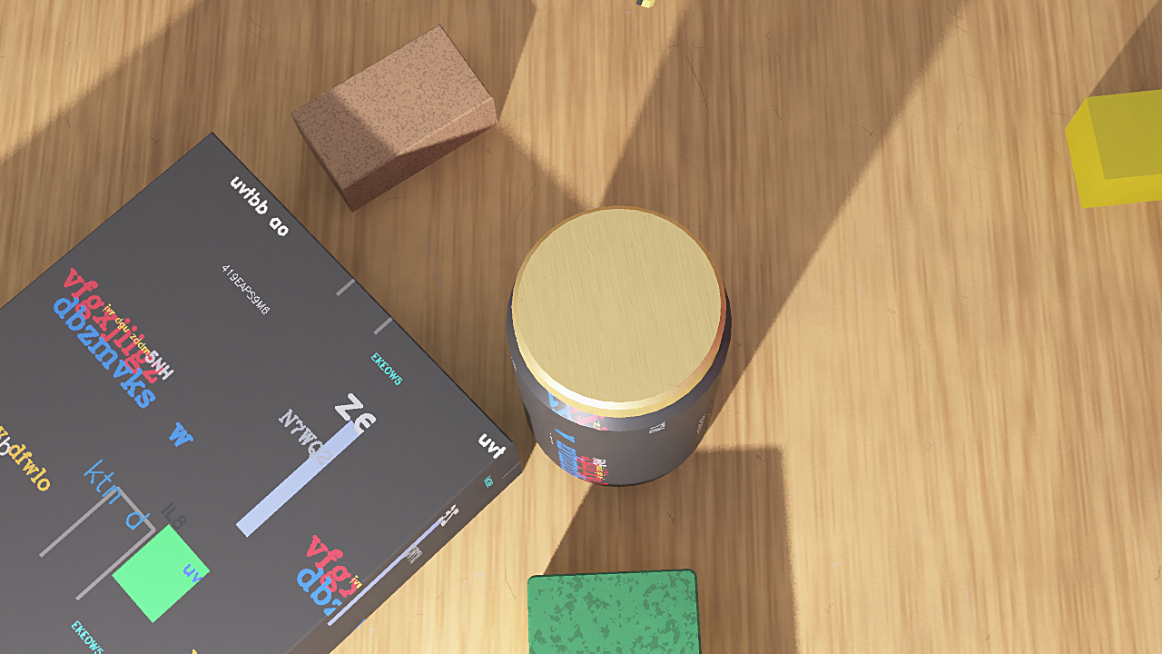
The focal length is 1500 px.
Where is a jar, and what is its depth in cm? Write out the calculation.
Pixel: (618, 343)
Edges: (507, 317), (722, 372)
Size in the image = √((722 − 507)² + (372 − 317)²) = 222 px
Physical size ≈ 7.8 cm
Depth = focal length × physical size / size in the image = 1500 × 7.8 / 222 = 52.7 cm
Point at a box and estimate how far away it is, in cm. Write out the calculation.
Pixel: (396, 117)
Edges: (319, 163), (472, 70)
Size in the image = √((472 − 319)² + (163 − 70)²) = 179 px
Physical size ≈ 7.8 cm
Depth = focal length × physical size / size in the image = 1500 × 7.8 / 179 = 65.4 cm
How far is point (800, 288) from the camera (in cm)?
64.7
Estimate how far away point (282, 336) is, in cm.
58.6
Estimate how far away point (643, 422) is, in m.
0.52
